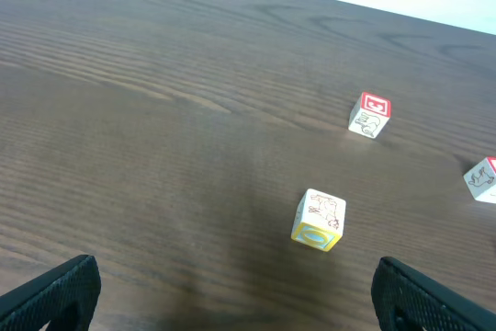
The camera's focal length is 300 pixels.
[request] How far from the tips of my gripper is the picture block at [495, 178], in centimetres? Tell me briefly.
[reply] About 28.8 centimeters from the picture block at [495, 178].
